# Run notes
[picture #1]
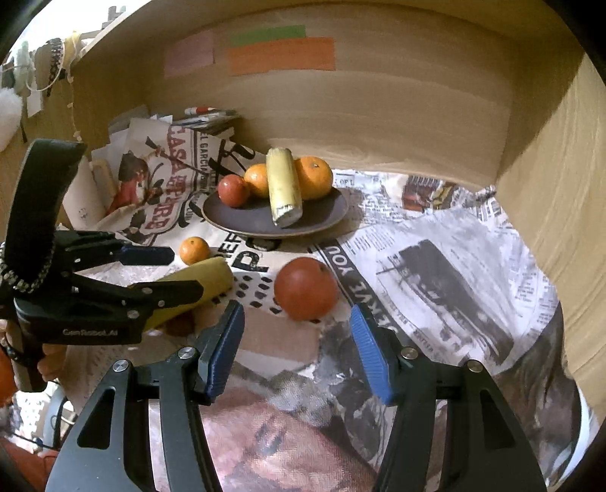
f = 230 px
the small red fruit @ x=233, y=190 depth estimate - 291 mm
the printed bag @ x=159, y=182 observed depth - 370 mm
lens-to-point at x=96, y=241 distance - 143 mm
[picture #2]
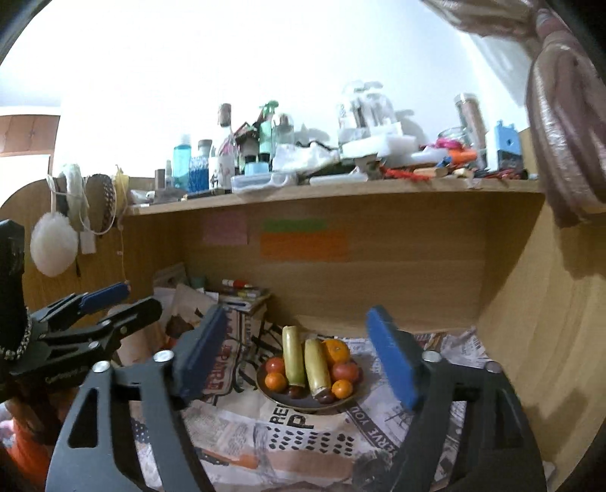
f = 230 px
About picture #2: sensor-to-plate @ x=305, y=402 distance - 322 mm
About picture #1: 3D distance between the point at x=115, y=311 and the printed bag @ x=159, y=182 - 357 mm
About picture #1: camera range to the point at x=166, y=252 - 193 mm
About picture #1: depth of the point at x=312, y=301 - 166 mm
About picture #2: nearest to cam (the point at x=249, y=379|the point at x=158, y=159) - The point at x=249, y=379
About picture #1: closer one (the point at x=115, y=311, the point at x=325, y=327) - The point at x=115, y=311
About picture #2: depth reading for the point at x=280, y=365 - 381 mm
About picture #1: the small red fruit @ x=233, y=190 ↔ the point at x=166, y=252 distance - 132 mm
